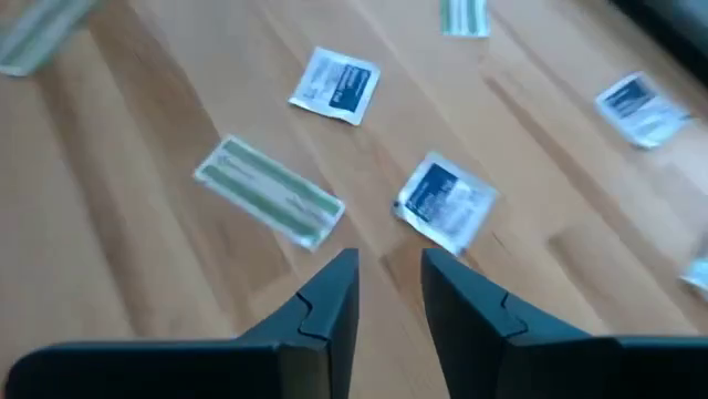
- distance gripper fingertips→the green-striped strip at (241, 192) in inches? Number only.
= 5.5
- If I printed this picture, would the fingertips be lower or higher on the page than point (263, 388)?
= higher
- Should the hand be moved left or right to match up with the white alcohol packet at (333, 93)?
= left
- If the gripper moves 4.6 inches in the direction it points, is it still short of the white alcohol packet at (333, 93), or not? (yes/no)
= yes
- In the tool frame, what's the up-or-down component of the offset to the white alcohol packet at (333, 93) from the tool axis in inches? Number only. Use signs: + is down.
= -1.5
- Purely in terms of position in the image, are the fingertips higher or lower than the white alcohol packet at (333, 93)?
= lower
